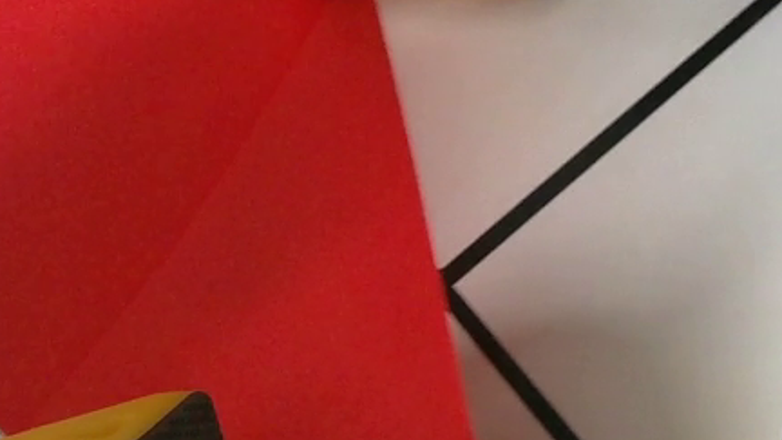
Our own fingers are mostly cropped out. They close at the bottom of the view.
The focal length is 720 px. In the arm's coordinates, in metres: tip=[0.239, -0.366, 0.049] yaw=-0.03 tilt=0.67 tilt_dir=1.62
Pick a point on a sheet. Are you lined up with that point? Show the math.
Sheet: at (151, 181)
Spot straight below the gripper: (513, 394)
Gap right in the picture ≈ -0.074 m
Gap up in the picture ≈ 0.041 m
Picture right, in the arm's axes = (cos(yaw), sin(yaw)) = (cos(-0.03), sin(-0.03)) = (1.000, -0.030)
Picture up, in the arm's axes = (-sin(yaw), cos(yaw)) = (0.030, 1.000)
Move = gap right × picture right + gap up × picture up = -0.074 × (1.000, -0.030) + 0.041 × (0.030, 1.000) = (-0.073, 0.043) m
Goal = tip + move = (0.239, -0.366) + (-0.073, 0.043) = (0.166, -0.323) m
Length of the move = √((-0.073)² + 0.043²) = 0.085 m
Lined up (within 0.02 m)? 0.085 ≥ 0.02, so no
